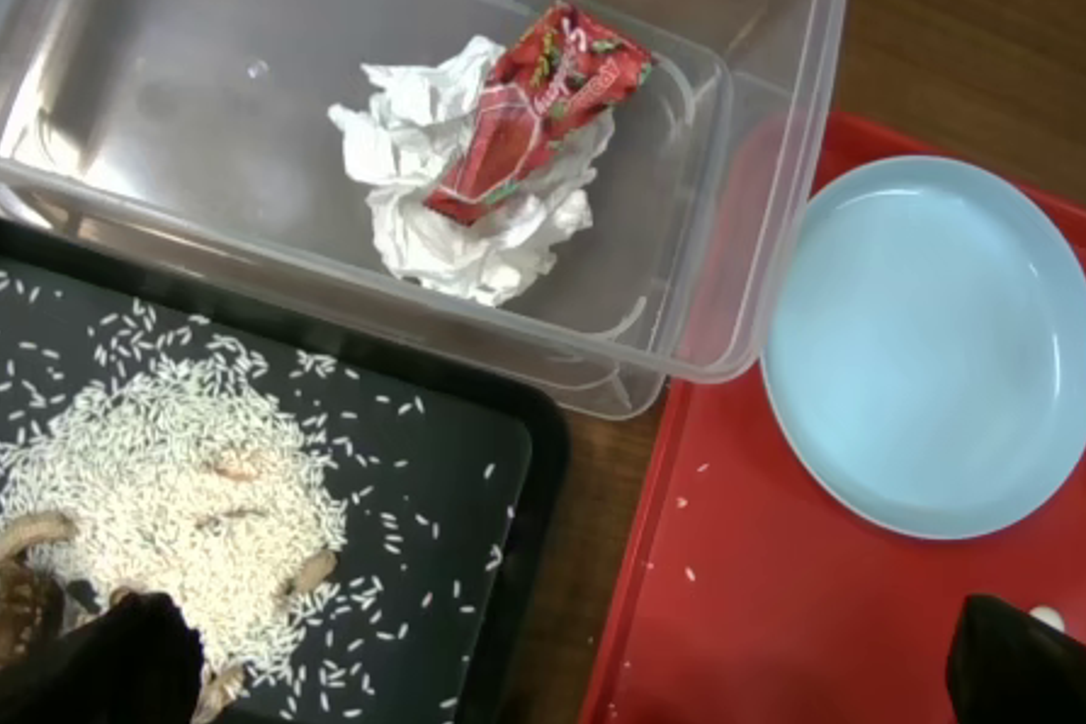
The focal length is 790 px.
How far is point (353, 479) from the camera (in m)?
0.332
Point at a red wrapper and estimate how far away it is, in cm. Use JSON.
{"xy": [569, 71], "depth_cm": 34.5}
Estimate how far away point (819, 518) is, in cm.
37.2
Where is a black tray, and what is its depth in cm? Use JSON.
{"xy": [445, 419], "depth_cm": 34.3}
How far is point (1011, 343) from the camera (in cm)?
40.2
